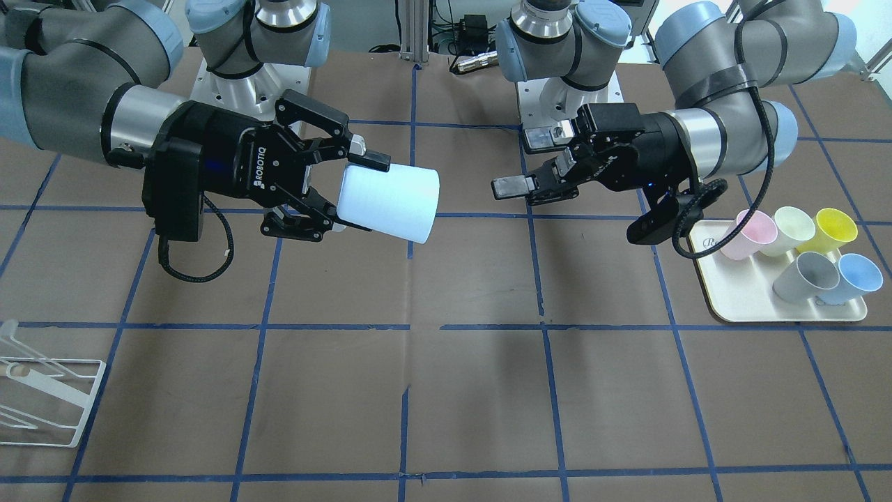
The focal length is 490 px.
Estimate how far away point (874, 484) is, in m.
0.756
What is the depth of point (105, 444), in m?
0.733
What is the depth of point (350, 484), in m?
0.722
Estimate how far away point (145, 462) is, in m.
0.722
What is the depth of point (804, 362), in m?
0.850
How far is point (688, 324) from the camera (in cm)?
87.5
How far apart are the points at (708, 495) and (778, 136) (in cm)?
54.9
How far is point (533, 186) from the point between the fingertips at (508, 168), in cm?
6.4
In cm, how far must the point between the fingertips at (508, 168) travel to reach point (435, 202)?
7.9
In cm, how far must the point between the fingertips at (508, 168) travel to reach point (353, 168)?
14.4
